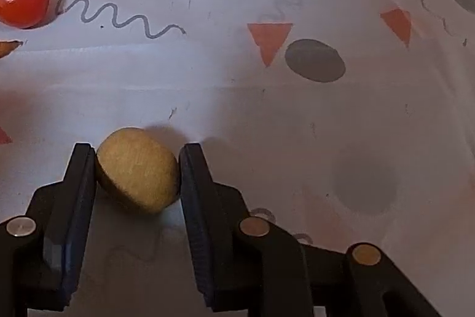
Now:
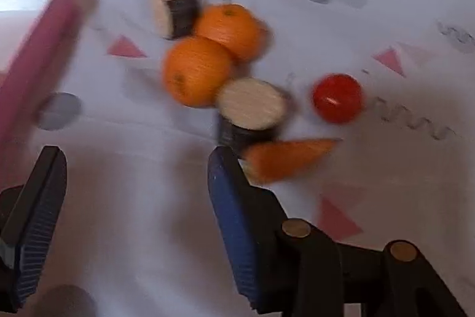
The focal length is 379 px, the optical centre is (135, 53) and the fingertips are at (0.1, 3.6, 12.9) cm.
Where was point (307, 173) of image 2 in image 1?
out of view
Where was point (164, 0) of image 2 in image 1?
out of view
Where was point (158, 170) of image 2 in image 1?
out of view
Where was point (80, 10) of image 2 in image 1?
out of view
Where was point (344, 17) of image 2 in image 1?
out of view
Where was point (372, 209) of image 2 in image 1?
[26, 116]
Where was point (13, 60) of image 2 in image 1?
out of view
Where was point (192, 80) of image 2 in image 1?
out of view
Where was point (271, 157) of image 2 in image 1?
out of view
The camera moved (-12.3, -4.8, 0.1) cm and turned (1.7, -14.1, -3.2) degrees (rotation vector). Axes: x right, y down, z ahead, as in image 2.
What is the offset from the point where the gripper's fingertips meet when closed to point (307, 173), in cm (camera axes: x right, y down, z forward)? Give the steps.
Match in image 1: out of view, so can't triangulate
Depth ≈ 17.1 cm
Right of the camera ≈ 8.7 cm
Down from the camera ≈ 6.1 cm
From the fingertips = (right, down, depth) - fingertips = (8.7, 6.1, 17.1) - (0.1, 3.6, 12.9) = (8.6, 2.5, 4.2) cm
Between the fingers? no
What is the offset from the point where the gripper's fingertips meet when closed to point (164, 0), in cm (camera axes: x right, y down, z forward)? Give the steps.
Match in image 1: out of view, so can't triangulate
Depth ≈ 23.8 cm
Right of the camera = (x - centre x) * depth / focal length = (164 - 135) * 23.8 / 379 = 1.8 cm
Down from the camera = (y - centre y) * depth / focal length = (0 - 53) * 23.8 / 379 = -3.3 cm
From the fingertips = (right, down, depth) - fingertips = (1.8, -3.3, 23.8) - (0.1, 3.6, 12.9) = (1.7, -6.9, 10.9) cm
Between the fingers? no
